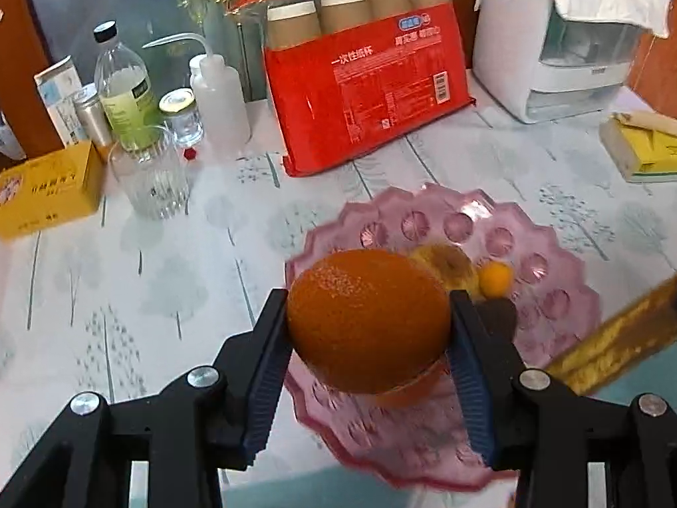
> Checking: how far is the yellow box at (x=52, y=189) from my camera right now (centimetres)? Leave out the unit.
41.8
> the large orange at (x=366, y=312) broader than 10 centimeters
nope
